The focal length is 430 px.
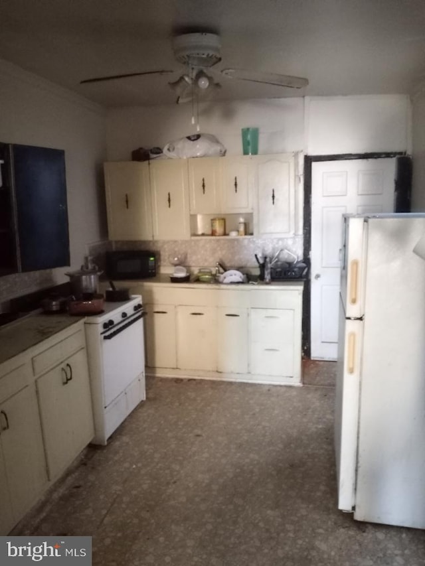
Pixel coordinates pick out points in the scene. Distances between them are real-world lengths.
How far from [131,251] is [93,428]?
188 centimetres

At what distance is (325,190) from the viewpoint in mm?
4250

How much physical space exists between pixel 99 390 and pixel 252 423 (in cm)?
119

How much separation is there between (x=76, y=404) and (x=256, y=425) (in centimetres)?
136

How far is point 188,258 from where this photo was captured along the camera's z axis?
457cm

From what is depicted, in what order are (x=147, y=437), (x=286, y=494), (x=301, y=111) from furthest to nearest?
(x=301, y=111) → (x=147, y=437) → (x=286, y=494)

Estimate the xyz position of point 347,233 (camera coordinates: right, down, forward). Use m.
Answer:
(0.68, -0.25, 2.17)

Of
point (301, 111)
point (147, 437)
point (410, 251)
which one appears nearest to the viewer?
point (410, 251)

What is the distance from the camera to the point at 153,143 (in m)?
4.49

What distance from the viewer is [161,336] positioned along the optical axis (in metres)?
4.16

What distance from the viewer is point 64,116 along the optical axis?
3.75 m

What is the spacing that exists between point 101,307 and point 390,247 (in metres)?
1.96

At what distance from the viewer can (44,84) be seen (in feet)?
11.1

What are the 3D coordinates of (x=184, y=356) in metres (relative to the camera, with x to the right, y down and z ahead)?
(-0.27, 0.70, 4.15)

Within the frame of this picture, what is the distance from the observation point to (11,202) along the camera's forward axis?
8.78 feet

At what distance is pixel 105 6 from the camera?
2.10 metres

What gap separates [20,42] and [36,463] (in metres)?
2.42

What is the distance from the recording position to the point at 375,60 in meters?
2.99

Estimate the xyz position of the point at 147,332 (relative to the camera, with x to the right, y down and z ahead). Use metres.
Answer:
(-0.63, 0.48, 4.20)

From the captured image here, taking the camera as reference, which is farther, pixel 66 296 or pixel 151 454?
pixel 66 296

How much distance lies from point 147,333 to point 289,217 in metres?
1.73

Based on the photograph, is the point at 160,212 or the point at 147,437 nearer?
the point at 147,437

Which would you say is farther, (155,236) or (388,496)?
(155,236)
